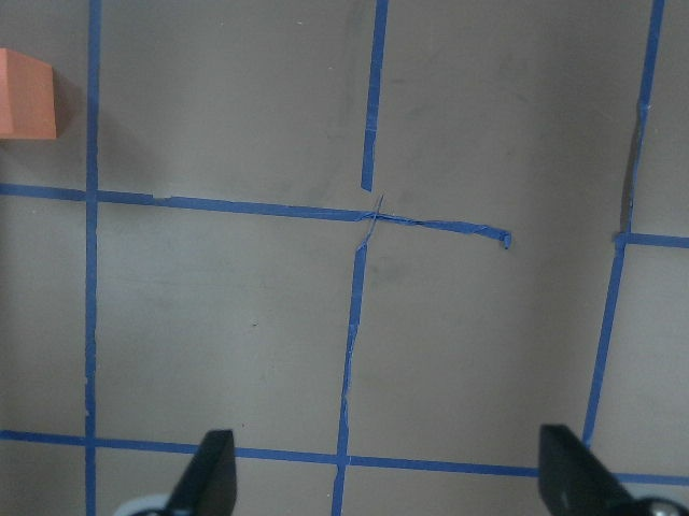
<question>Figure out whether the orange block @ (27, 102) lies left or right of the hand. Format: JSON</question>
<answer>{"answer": "left"}</answer>
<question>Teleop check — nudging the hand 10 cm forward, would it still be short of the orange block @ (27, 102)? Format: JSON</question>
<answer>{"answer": true}</answer>
